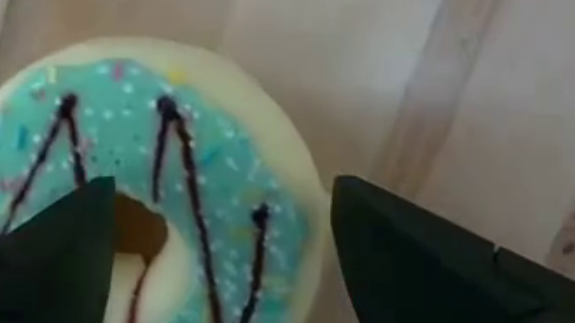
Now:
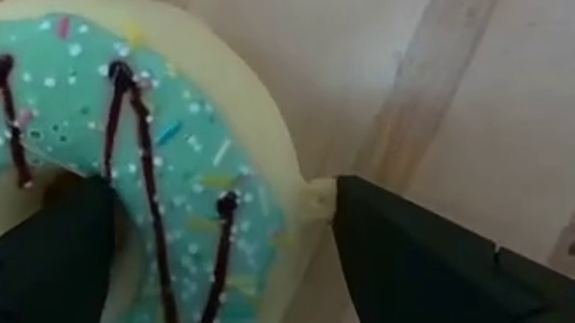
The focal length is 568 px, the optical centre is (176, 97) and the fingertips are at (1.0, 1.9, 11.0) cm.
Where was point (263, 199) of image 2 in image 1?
[290, 209]
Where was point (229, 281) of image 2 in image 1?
[264, 281]
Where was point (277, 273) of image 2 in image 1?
[303, 273]
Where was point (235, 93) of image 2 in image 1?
[263, 121]
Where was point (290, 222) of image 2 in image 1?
[314, 229]
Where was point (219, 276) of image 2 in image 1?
[256, 277]
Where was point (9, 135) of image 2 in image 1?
[73, 160]
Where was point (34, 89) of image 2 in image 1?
[94, 122]
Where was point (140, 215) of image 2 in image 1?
[188, 228]
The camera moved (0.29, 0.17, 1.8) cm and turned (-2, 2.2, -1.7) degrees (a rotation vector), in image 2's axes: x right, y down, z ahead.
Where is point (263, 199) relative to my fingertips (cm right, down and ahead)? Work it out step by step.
In image 1: (290, 209)
Lens distortion: small
With the camera's turn undone = (290, 209) rotated by (2, -2.2, 1.7) degrees = (264, 191)
Shift in y = 191 - 199 = -8 px, too small to triangulate
Depth by eye ≈ 8.9 cm
Right of the camera = (x - centre x) · depth / focal length = (263 - 176) · 8.9 / 568 = 1.4 cm
Down from the camera = (y - centre y) · depth / focal length = (199 - 97) · 8.9 / 568 = 1.6 cm
From the fingertips = (right, down, depth) - fingertips = (1.4, 1.6, 8.9) - (1.0, 1.9, 11.0) = (0.4, -0.3, -2.1) cm
Would closing now pinch that exact spot? yes
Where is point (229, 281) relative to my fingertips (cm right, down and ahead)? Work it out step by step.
In image 1: (264, 281)
Lens distortion: small
With the camera's turn undone = (264, 281) rotated by (2, -2.2, 1.7) degrees = (236, 261)
Shift in y = 261 - 281 = -20 px
Pixels from centre = 261 - 97 = 164 px
Depth = (focal length · move down - pixels from centre · move ahead) / shift = (568 · 0.17 - 164 · 1.8) / (-20) = (96.56 - 295.2) / (-20) = -198.64 / (-20) = 9.9 cm
Right of the camera = (x - centre x) · depth / focal length = (229 - 176) · 9.9 / 568 = 0.9 cm
Down from the camera = (y - centre y) · depth / focal length = (281 - 97) · 9.9 / 568 = 3.2 cm
From the fingertips = (right, down, depth) - fingertips = (0.9, 3.2, 9.9) - (1.0, 1.9, 11.0) = (-0.1, 1.3, -1.1) cm
Would closing now pinch that exact spot? yes
